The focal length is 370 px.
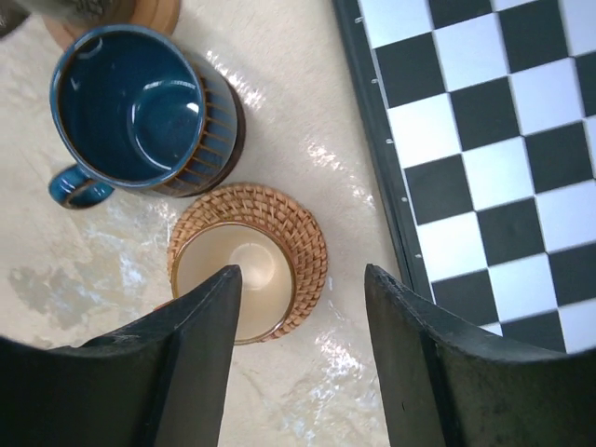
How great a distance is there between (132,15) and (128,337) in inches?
8.80

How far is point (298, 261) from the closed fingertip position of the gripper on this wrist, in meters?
0.091

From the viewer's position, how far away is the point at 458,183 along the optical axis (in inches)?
8.47

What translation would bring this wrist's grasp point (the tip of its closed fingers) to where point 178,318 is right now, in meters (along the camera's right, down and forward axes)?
(-0.030, 0.004, -0.060)

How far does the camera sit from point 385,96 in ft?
0.695

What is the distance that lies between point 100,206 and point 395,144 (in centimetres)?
19.9

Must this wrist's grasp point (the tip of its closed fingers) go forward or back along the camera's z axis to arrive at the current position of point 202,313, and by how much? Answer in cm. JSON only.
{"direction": "back", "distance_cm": 5.5}

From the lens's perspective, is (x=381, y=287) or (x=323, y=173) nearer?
(x=381, y=287)

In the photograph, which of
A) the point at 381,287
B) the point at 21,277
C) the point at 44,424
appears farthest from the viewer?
the point at 21,277

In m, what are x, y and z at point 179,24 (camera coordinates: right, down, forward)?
(-0.081, -0.131, 0.232)

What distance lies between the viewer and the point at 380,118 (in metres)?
0.213

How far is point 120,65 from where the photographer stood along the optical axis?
193 mm

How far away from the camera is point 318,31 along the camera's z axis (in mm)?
229

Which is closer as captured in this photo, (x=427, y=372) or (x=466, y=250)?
(x=427, y=372)

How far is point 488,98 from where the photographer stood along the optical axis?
209 millimetres

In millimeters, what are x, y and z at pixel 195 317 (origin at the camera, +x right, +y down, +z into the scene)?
(-27, 22, 91)

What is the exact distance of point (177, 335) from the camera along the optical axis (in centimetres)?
7.9

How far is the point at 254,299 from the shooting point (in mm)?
230

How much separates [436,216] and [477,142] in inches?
1.92

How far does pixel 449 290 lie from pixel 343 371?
92 millimetres

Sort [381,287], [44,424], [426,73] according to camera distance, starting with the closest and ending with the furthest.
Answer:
[44,424], [381,287], [426,73]

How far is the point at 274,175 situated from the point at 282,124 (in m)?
0.033

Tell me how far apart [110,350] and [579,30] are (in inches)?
10.56

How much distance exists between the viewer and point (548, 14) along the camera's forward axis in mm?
202

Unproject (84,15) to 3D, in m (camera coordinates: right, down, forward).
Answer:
(-0.117, -0.113, 0.191)

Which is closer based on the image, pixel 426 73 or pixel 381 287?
pixel 381 287

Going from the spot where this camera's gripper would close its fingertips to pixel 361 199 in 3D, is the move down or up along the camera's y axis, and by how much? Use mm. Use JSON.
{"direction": "up", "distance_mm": 37}
